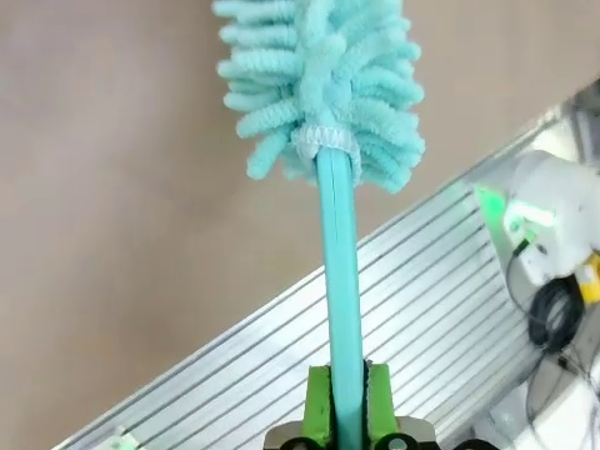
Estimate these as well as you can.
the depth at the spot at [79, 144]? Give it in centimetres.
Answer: 31.9
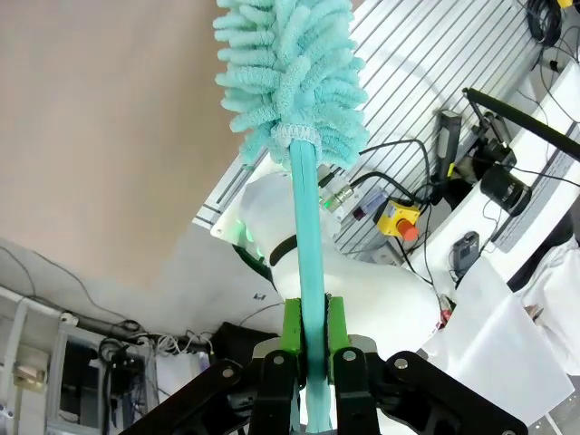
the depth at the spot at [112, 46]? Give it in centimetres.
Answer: 29.0
